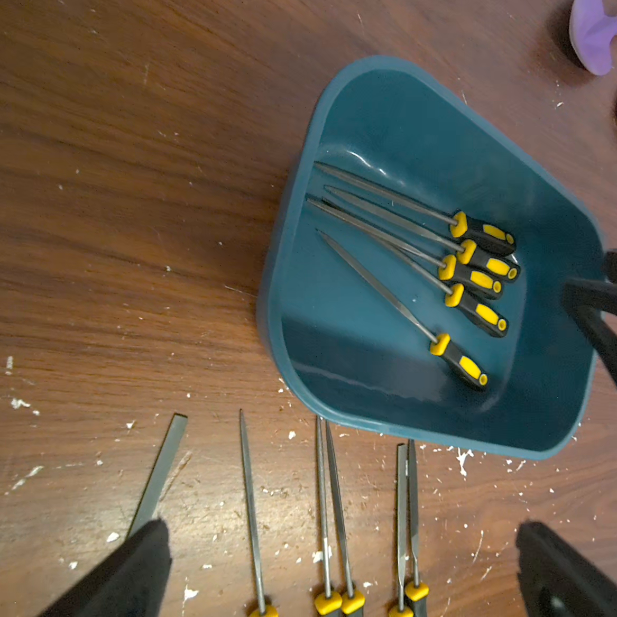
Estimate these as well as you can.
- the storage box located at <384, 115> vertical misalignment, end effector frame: up by 9.6 cm
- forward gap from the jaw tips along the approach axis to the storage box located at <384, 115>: 17.2 cm
